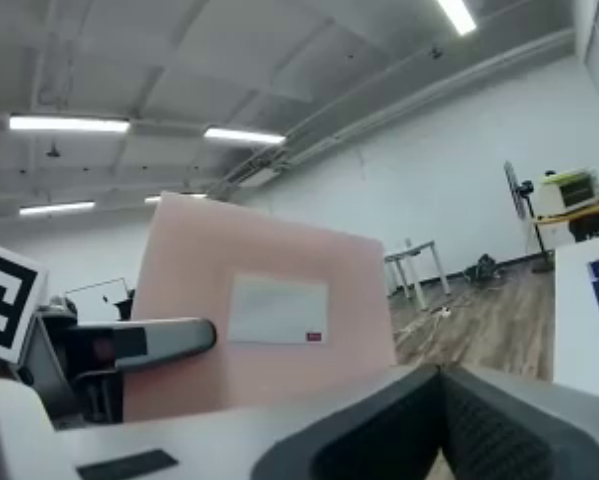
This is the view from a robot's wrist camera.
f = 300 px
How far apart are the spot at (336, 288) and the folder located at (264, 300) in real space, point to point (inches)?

2.8 inches

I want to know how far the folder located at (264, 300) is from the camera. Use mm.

282 millimetres

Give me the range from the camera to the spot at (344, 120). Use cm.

482.9 centimetres

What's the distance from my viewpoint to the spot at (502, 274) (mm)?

3254 millimetres

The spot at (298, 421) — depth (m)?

0.077 metres

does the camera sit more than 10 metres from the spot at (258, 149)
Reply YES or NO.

NO

